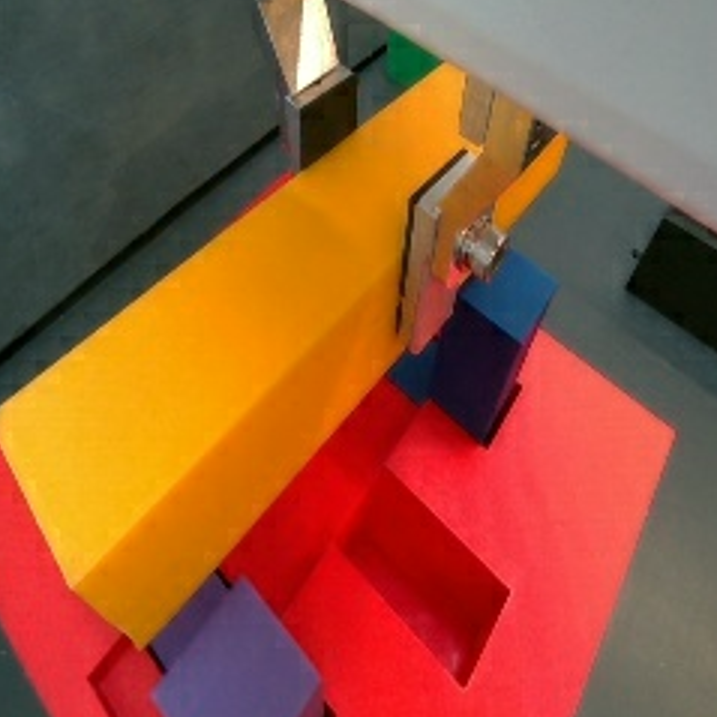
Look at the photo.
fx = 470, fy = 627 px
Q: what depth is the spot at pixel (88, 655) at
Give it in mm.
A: 162
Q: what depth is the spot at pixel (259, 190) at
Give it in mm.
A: 363
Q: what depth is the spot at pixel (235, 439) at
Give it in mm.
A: 96
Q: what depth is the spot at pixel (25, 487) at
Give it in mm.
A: 83
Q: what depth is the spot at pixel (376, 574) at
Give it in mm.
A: 222
